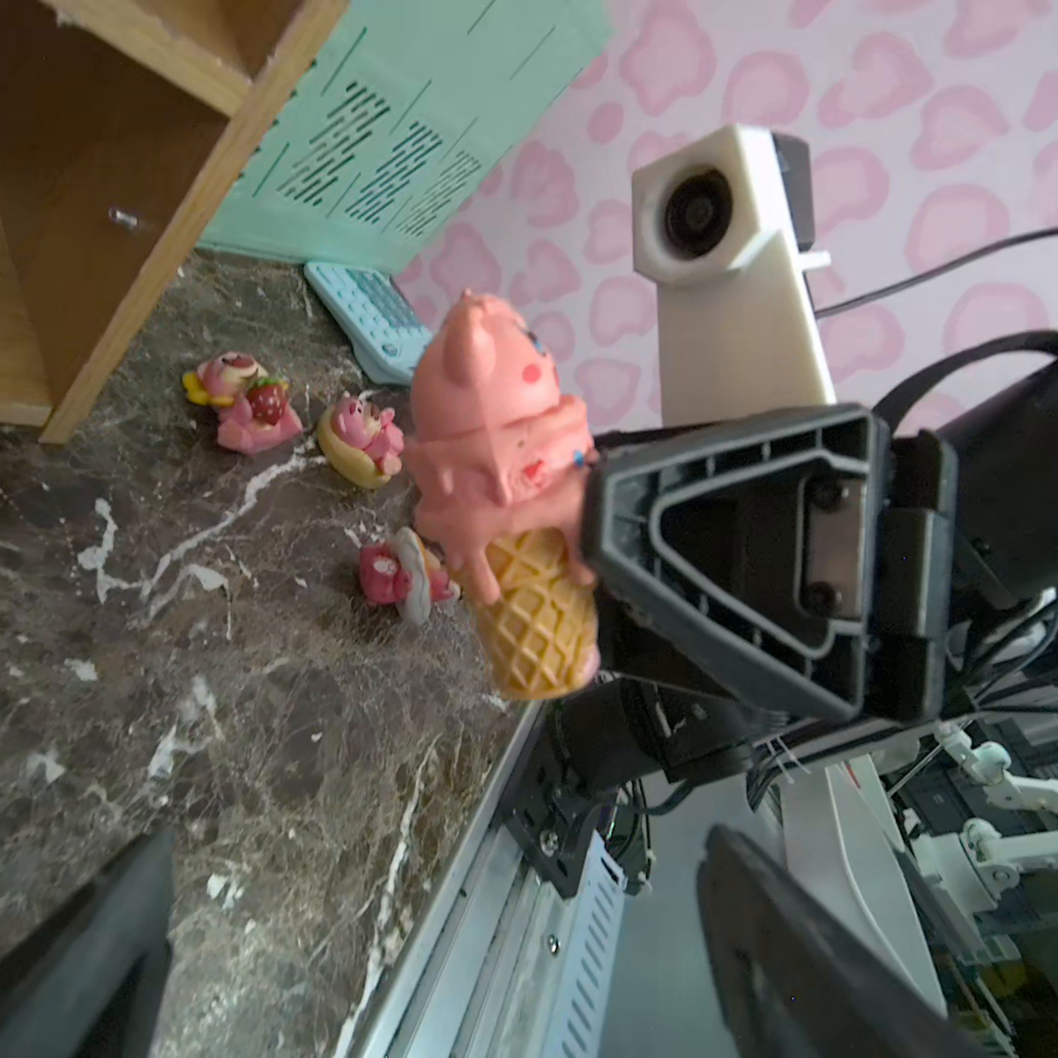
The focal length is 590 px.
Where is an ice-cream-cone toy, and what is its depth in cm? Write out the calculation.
Location: (498, 453)
Opposite edges: (495, 297), (505, 696)
Apparent span = sqrt((505 - 495)^2 + (696 - 297)^2) = 399 px
Physical span ≈ 7.1 cm
Distance from the camera = focal length * physical span / apparent span = 590 * 7.1 / 399 = 10.5 cm
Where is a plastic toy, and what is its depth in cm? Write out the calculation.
Location: (357, 431)
Opposite edges: (333, 406), (394, 473)
Apparent span = sqrt((394 - 333)^2 + (473 - 406)^2) = 91 px
Physical span ≈ 5.8 cm
Distance from the camera = focal length * physical span / apparent span = 590 * 5.8 / 91 = 37.6 cm
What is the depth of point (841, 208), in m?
0.55
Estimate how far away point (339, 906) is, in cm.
26.1
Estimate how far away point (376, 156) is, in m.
0.44
